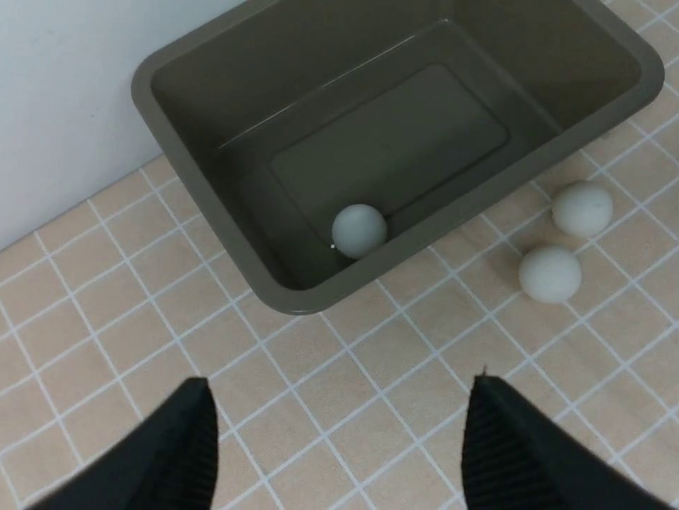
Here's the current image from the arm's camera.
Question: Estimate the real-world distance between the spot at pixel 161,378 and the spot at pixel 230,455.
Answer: About 0.075 m.

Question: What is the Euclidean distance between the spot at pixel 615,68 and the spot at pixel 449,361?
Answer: About 0.231 m.

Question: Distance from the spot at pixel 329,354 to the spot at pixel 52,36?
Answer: About 0.275 m.

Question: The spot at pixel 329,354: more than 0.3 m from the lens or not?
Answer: Yes.

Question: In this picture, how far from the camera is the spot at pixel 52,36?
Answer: About 0.402 m.

